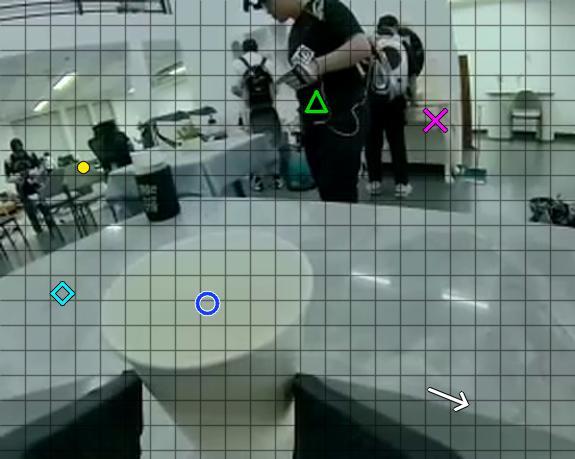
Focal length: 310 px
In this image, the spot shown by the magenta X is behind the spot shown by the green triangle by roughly 50.7 inches.
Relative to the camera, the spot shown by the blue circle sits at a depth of 3.4 inches.
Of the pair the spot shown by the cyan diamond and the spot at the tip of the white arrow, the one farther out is the spot shown by the cyan diamond.
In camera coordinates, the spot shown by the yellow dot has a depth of 110.0 inches.
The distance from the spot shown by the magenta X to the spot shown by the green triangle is 70.9 inches.
